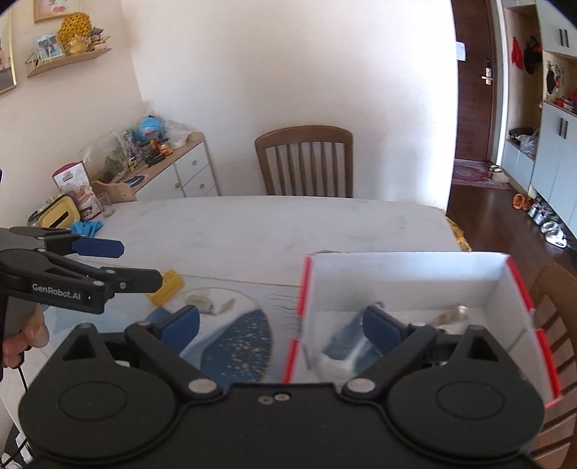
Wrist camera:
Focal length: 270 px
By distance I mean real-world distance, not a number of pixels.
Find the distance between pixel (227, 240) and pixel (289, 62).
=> 93.5 centimetres.
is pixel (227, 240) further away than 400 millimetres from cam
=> Yes.
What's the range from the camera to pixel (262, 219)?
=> 62.5 centimetres.
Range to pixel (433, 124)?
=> 102.2 centimetres.
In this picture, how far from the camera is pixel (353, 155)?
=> 114.0 centimetres.
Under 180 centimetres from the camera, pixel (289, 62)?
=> Yes.
